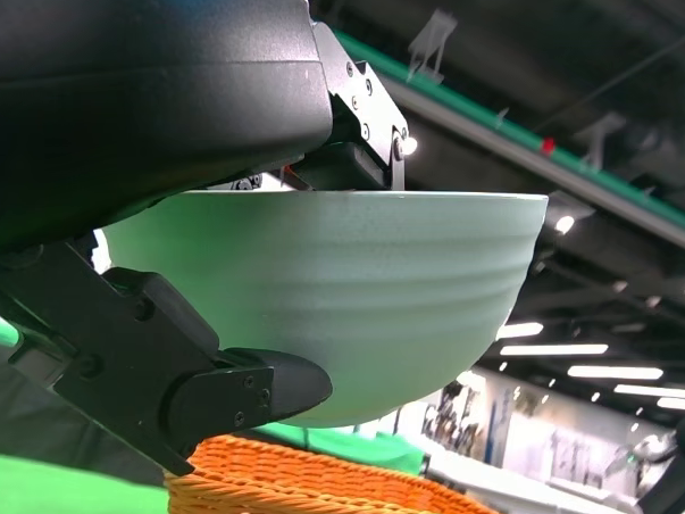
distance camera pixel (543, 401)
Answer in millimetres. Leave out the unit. 5481
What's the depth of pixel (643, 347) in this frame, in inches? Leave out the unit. 240.5
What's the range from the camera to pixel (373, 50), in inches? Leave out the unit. 131.7
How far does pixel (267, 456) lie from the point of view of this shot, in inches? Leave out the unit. 17.4
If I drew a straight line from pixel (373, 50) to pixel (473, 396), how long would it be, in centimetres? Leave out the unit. 400.1
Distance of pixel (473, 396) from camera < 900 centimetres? yep
